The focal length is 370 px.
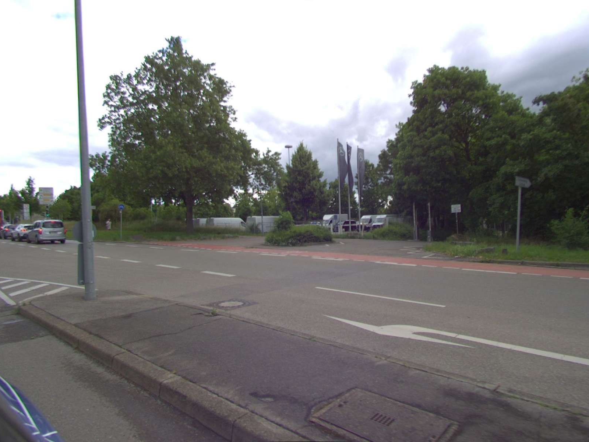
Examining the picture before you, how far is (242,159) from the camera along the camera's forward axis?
33.9 metres

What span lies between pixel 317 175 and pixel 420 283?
3375cm

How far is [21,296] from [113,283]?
6.92 ft

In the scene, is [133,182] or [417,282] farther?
[133,182]

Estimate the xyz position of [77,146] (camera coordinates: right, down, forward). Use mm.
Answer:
(-3869, -1299, 6747)

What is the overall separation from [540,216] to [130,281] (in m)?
21.3

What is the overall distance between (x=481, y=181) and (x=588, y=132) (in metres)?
5.88

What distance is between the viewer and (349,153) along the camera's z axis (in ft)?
109

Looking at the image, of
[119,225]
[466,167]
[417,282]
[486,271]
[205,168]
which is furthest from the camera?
[119,225]

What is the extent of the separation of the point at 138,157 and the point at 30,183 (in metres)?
31.6

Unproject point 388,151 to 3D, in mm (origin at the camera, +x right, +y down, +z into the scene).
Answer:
(11535, -8181, 44189)

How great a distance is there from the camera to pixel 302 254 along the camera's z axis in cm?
1798

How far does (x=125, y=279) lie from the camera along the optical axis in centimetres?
1074

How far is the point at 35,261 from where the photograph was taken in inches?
685

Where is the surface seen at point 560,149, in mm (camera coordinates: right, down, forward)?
(12942, -3367, 17302)

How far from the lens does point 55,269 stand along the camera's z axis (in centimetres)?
1371

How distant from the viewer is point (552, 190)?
1812 cm

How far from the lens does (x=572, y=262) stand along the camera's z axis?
457 inches

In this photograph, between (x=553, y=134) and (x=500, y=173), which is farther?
(x=500, y=173)

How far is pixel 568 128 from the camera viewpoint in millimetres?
19578

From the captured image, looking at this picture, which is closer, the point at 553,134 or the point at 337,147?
the point at 553,134

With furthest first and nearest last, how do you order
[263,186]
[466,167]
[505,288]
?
[263,186] > [466,167] > [505,288]

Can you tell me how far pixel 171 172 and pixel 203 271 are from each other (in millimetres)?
18712
